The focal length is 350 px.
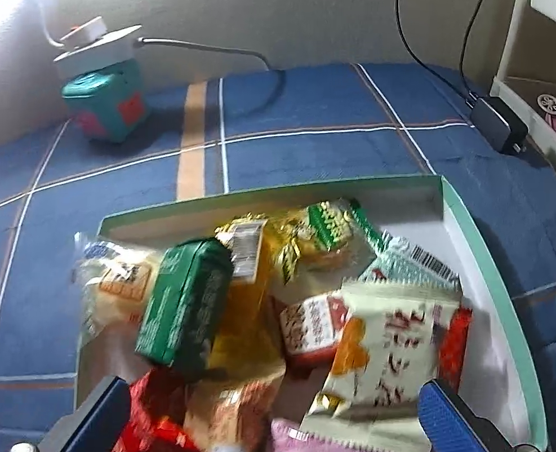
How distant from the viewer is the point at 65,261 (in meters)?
0.273

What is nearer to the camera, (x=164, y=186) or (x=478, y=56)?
(x=164, y=186)

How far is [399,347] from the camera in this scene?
0.150 meters

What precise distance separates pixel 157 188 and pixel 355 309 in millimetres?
232

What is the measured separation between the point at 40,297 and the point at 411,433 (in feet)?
0.996

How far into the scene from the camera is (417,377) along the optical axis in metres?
0.143

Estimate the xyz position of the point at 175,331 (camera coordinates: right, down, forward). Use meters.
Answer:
(-0.052, 0.052, 0.164)

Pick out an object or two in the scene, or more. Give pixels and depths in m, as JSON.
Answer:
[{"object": "tray", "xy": [485, 269], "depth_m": 0.225}]

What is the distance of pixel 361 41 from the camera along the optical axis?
44.8 centimetres

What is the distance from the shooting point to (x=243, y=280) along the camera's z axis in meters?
0.198

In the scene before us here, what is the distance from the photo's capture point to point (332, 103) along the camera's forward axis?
400mm

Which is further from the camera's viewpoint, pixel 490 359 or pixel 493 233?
pixel 493 233

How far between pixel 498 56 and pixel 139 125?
0.586 m

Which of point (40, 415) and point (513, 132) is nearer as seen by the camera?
point (40, 415)

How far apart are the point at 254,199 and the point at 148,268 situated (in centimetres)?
10.3

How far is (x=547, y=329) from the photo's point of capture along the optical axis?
211 mm

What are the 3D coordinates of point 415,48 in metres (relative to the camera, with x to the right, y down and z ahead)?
(0.212, -0.284, 0.461)

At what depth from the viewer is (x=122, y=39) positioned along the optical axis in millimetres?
306
